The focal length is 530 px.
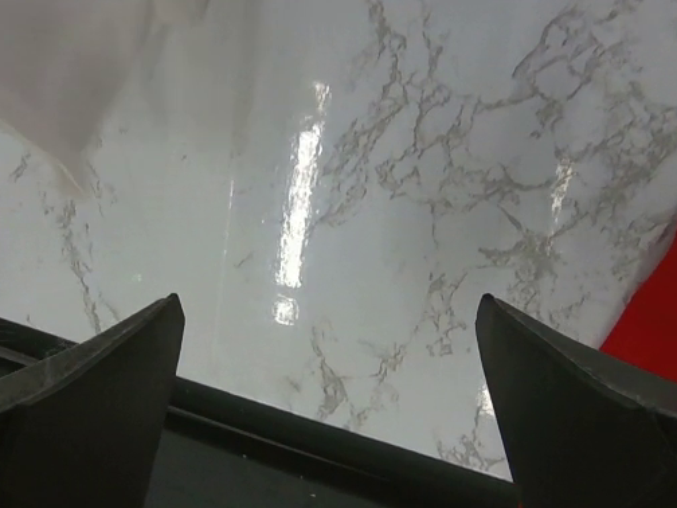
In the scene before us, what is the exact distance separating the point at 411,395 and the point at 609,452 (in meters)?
0.191

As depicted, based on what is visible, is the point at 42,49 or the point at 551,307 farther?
the point at 42,49

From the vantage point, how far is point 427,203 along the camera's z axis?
0.790 ft

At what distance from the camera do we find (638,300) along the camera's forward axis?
0.225 m

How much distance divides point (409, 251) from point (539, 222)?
0.195ft

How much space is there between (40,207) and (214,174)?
0.381 feet

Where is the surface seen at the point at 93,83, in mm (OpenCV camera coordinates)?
(-130, -90, 272)

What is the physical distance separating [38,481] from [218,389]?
0.738ft

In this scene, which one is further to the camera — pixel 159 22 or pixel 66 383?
pixel 159 22

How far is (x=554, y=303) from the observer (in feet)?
0.776

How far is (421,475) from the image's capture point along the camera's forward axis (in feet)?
0.915

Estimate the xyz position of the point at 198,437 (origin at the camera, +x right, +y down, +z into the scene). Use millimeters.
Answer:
(-83, 108, 311)

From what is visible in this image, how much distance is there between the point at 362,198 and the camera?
0.249 m

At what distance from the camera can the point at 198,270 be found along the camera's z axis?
0.927 feet

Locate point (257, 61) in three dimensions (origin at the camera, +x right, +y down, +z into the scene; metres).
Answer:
(-0.039, -0.091, 0.246)

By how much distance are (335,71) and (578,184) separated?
0.117 metres

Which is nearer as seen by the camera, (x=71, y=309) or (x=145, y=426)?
(x=145, y=426)

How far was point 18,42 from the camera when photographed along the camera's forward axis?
0.279 metres

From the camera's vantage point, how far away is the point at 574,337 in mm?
238

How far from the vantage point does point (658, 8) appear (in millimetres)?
198

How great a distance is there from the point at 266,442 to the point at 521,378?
217 mm

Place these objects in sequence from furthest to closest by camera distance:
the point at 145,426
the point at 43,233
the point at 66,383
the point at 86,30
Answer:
1. the point at 43,233
2. the point at 86,30
3. the point at 145,426
4. the point at 66,383

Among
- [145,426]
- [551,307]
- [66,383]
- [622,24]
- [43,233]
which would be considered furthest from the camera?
[43,233]
